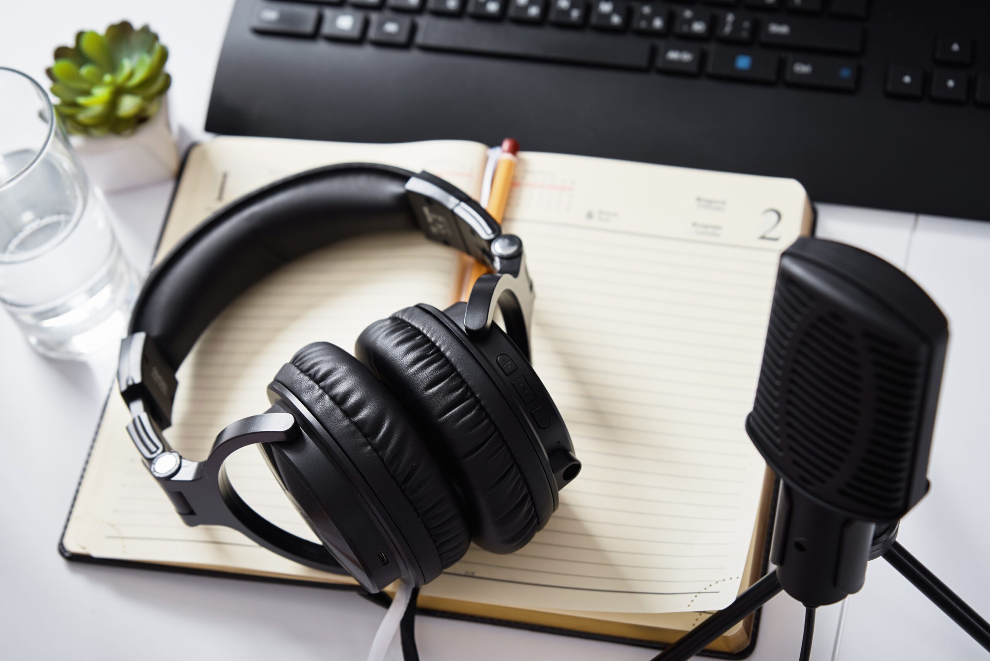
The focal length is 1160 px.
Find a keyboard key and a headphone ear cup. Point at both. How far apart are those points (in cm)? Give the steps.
Keyboard key: pixel (535, 43), depth ≈ 58.6 cm
Headphone ear cup: pixel (460, 422), depth ≈ 41.8 cm
Offset across the image ≈ 18.2 cm
Depth offset = 58.6 - 41.8 = 16.8 cm
Straight-line distance = sqrt(offset across the image^2 + depth offset^2) = sqrt(18.2^2 + 16.8^2) = 24.8 cm
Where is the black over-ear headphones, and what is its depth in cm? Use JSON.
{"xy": [371, 410], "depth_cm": 41.6}
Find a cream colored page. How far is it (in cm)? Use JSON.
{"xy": [642, 379], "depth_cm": 50.6}
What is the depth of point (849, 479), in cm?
33.6
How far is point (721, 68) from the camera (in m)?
0.567
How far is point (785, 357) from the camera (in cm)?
33.5
